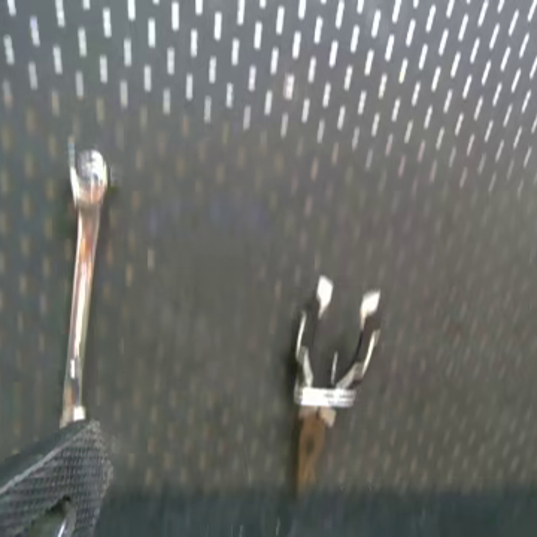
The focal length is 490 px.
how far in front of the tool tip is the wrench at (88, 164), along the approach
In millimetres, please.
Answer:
223 mm
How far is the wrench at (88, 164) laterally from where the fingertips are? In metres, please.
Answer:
Left by 0.168 m
